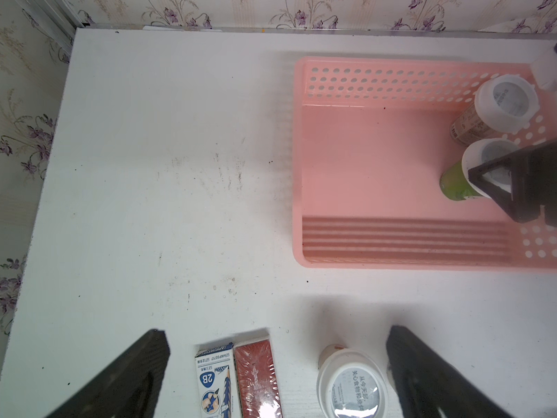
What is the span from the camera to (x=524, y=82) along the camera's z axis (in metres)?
0.305

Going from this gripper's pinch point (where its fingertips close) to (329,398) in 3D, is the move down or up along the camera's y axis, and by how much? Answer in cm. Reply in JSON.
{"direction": "down", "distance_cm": 12.5}

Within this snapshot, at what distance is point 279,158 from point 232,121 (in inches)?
3.81

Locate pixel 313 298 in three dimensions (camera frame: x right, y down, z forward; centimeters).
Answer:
(4.8, 11.5, 32.4)

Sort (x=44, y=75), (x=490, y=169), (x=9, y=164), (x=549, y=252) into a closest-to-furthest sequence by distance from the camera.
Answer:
1. (x=490, y=169)
2. (x=549, y=252)
3. (x=9, y=164)
4. (x=44, y=75)

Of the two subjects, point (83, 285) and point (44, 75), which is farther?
point (44, 75)

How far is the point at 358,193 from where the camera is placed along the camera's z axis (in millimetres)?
353

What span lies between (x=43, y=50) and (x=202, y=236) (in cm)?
41.9

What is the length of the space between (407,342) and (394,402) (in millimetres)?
302

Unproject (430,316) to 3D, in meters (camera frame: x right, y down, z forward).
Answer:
(0.207, 0.136, 0.320)

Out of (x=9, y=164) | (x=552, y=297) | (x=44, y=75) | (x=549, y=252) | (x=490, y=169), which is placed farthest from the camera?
(x=44, y=75)

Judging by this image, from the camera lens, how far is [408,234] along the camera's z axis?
0.341 metres

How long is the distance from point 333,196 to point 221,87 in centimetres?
25.0

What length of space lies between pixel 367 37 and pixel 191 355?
0.550m

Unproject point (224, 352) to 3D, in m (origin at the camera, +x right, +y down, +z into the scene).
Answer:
(-0.068, 0.168, 0.295)

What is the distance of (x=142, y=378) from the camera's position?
81 mm

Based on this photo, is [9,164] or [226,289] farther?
[9,164]

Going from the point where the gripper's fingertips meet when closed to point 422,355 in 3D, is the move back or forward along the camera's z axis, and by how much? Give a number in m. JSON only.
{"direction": "back", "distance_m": 0.020}

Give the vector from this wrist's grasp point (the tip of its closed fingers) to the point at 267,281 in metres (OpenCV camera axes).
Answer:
(-0.015, 0.045, 0.232)

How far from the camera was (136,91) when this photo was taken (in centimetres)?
38.6

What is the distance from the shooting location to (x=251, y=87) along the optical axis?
0.391 meters

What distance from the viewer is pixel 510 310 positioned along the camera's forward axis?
323 mm

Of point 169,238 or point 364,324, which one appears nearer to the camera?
point 364,324

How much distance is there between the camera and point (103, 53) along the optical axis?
1.310ft

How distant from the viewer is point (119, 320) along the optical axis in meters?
0.316

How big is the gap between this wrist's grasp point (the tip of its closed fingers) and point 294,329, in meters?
0.243

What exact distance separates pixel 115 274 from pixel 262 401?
0.250 metres
